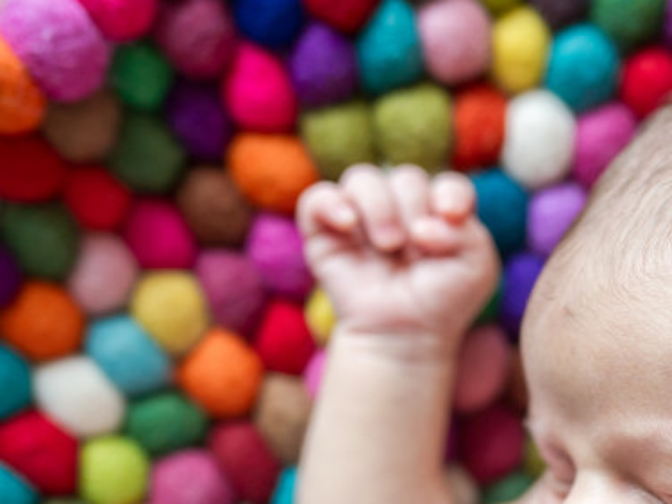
Roughly how long would you say the white felt ball at 538,138 is? (in inches)
0.8
